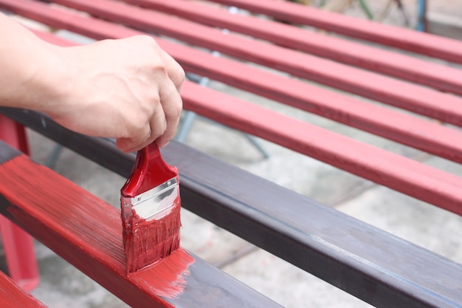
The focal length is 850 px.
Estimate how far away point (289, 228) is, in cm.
79.0
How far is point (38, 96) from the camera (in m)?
0.631
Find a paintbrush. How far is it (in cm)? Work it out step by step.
Location: (150, 210)
Opposite edges: (144, 267), (154, 142)
Size in the image = sqrt((154 - 144)**2 + (267 - 142)**2) = 125 px
Actual size ~ 10.5 cm
Distance from the camera = focal length * actual size / size in the image = 850 * 10.5 / 125 = 71.4 cm
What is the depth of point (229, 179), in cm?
86.8
